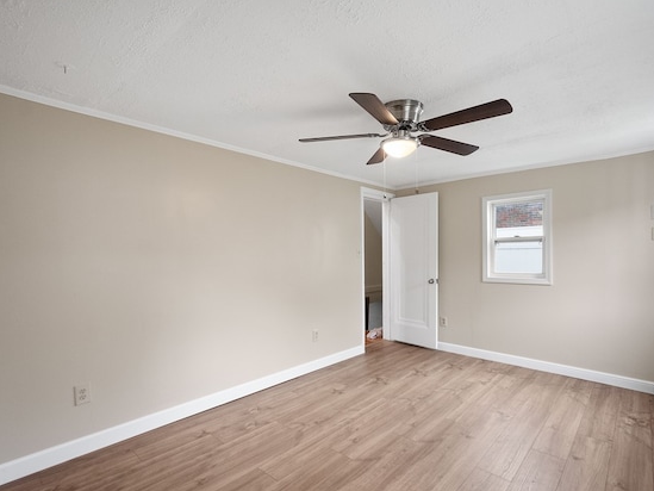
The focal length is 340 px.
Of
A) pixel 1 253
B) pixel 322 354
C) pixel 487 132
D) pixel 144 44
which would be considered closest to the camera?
pixel 144 44

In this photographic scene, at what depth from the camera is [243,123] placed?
2602 mm

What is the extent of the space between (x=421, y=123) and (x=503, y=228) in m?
2.72

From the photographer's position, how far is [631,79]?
6.09 ft

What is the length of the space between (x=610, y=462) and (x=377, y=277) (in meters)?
4.60

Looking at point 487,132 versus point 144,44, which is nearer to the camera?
point 144,44

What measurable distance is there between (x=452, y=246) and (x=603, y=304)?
1.70 metres

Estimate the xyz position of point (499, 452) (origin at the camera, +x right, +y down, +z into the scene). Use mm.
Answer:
(1177, 1403, 2271)

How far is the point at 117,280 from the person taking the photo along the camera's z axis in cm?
250

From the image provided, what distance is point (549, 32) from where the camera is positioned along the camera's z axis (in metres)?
1.47

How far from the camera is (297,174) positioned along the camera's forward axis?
374cm

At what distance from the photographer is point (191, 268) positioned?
113 inches

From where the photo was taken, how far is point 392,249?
5.01m

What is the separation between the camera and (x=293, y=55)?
66.4 inches

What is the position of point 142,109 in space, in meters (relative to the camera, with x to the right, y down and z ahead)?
(-1.27, -0.94, 2.37)

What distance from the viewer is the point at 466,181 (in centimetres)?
434

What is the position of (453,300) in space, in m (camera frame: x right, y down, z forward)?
(1.69, 0.74, 4.47)

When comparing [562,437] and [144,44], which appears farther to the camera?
[562,437]

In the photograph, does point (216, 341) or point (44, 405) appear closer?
point (44, 405)

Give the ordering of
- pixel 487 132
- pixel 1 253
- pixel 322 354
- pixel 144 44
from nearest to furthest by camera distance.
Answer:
pixel 144 44
pixel 1 253
pixel 487 132
pixel 322 354

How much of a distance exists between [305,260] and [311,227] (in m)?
0.39

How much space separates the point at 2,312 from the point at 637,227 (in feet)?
16.6

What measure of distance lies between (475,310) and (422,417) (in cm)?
194
